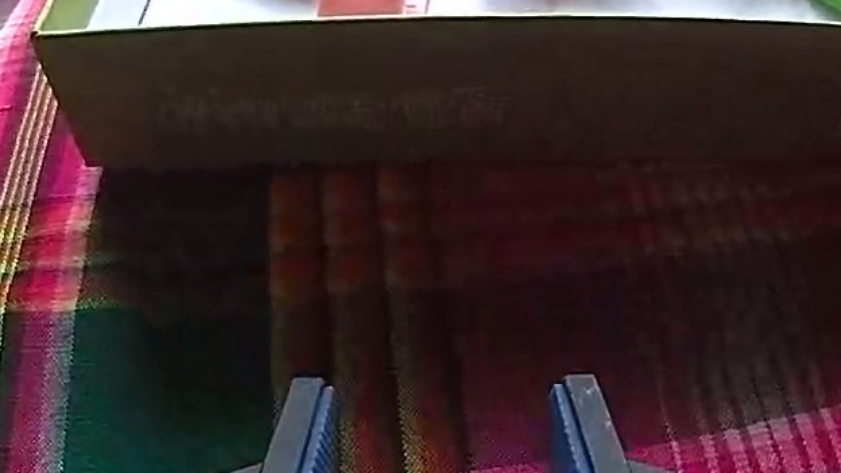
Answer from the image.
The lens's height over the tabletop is 0.122 m.
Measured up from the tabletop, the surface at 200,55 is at 0.032 m.
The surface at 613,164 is 0.000 m above the tabletop.
